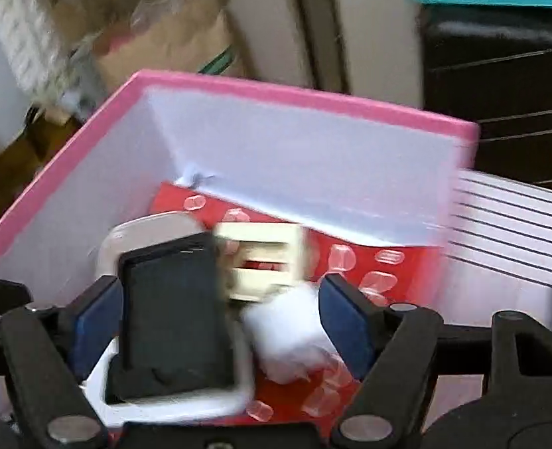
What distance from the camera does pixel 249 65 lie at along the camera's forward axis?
4.612ft

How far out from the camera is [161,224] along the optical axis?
306mm

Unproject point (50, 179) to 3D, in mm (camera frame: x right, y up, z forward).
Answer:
(-128, 24, 260)

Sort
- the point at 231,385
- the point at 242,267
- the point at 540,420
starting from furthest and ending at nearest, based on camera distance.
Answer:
the point at 242,267
the point at 231,385
the point at 540,420

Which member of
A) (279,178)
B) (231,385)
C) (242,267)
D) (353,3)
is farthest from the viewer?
(353,3)

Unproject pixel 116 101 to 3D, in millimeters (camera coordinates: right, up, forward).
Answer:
(-99, 76, 290)

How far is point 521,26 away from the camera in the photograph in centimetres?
66.7

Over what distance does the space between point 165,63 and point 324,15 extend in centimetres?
41.3

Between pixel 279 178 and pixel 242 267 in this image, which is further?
pixel 279 178

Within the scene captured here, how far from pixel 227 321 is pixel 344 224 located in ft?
0.331

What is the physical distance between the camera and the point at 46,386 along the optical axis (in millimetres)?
65

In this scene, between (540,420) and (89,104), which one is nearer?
(540,420)

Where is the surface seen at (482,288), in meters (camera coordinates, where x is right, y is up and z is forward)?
(0.129, -0.042, 0.288)

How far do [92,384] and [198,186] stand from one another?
16.0 centimetres

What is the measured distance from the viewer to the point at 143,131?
1.049 ft

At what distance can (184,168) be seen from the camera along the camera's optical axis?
0.362 m

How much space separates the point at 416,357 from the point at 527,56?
2.505ft

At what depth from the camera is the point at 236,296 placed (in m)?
0.276

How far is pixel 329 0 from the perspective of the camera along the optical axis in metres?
1.099

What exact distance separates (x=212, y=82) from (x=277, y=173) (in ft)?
0.234

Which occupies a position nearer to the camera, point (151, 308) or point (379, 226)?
point (151, 308)

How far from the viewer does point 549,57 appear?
66.6 cm

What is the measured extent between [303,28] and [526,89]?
0.661 metres
